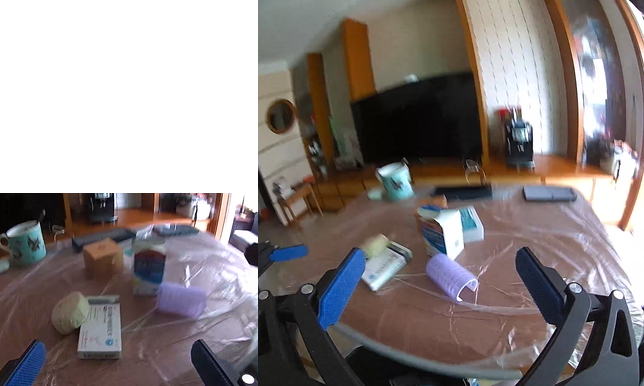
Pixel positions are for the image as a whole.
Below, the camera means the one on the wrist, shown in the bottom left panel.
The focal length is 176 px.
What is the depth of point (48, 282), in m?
0.305
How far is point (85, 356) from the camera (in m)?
0.186
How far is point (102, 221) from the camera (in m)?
1.326
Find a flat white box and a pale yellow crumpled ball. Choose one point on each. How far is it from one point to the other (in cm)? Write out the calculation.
Flat white box: at (100, 330), depth ≈ 20.2 cm
Pale yellow crumpled ball: at (69, 313), depth ≈ 20.1 cm
Gap in the image plane ≈ 4.2 cm
Depth gap = 20.2 − 20.1 = 0.1 cm
Total distance = √(gap in the image plane² + depth gap²) = √(4.2² + 0.1²) = 4.2 cm
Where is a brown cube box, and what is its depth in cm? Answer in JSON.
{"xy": [100, 259], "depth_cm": 28.3}
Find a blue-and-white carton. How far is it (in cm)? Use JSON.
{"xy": [148, 268], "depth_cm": 23.8}
